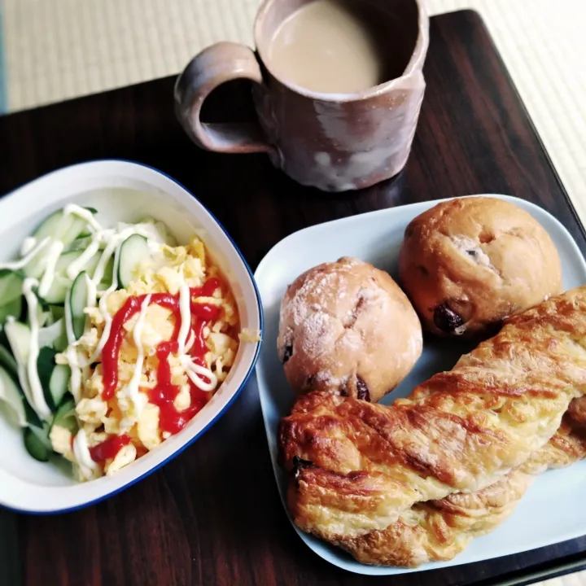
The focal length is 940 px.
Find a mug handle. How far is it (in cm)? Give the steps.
Position in the image: (203, 85)
Opposite edges: (211, 45), (225, 152)
Size in pixels = √((225 - 211)² + (152 - 45)²) = 108 px
Physical size ≈ 4.7 cm
Depth = focal length × physical size / size in pixels = 940 × 4.7 / 108 = 40.9 cm
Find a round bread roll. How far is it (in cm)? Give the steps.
Position in the image: (475, 264)
Opposite edges: (400, 275), (557, 252)
Size in pixels = √((557 - 400)² + (275 - 252)²) = 159 px
Physical size ≈ 7.0 cm
Depth = focal length × physical size / size in pixels = 940 × 7.0 / 159 = 41.4 cm
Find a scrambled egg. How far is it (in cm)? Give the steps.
Position in the image: (150, 339)
Opposite edges: (78, 473), (205, 250)
Size in pixels = √((205 - 78)² + (473 - 250)²) = 257 px
Physical size ≈ 11.5 cm
Depth = focal length × physical size / size in pixels = 940 × 11.5 / 257 = 42.1 cm
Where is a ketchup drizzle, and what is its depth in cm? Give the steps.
Position in the image: (162, 354)
Opposite edges: (113, 456), (207, 279)
Size in pixels = √((207 - 113)² + (456 - 279)²) = 200 px
Physical size ≈ 8.9 cm
Depth = focal length × physical size / size in pixels = 940 × 8.9 / 200 = 41.8 cm
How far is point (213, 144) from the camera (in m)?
0.44
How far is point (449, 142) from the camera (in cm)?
49.1
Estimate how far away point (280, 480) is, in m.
0.41
